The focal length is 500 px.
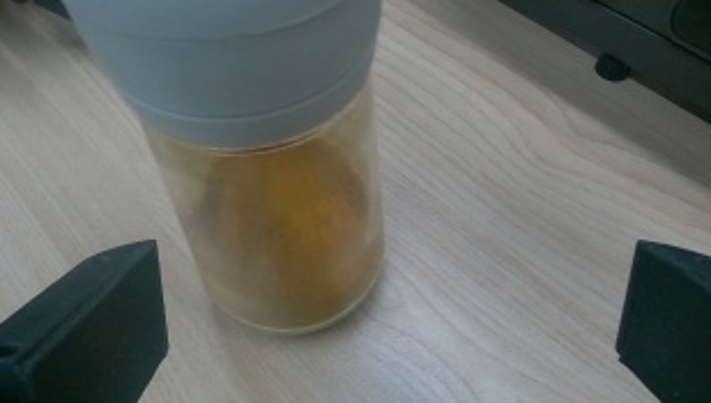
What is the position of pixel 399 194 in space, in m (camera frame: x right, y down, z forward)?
(0.018, -0.003, 0.214)

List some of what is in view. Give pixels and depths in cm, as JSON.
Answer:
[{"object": "jar", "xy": [263, 180], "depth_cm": 12.1}]

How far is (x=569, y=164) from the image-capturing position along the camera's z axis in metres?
0.22

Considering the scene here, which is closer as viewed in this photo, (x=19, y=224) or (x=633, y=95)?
(x=19, y=224)

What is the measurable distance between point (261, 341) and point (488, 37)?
0.19m

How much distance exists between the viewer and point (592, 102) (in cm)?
24.3

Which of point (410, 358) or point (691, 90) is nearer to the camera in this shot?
point (410, 358)

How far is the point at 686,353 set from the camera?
0.08 m

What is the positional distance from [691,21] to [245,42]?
7.20 inches

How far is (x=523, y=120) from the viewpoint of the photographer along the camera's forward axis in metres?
0.24

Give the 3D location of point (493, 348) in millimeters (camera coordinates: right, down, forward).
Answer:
(49, 52, 176)

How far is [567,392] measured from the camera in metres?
0.17

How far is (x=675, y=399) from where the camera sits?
3.11 inches

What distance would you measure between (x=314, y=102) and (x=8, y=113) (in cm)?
20.3

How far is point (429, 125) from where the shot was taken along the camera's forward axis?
9.27 inches

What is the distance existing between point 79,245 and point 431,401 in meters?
0.15

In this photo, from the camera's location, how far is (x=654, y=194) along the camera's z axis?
214mm

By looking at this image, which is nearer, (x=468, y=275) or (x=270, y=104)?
(x=270, y=104)
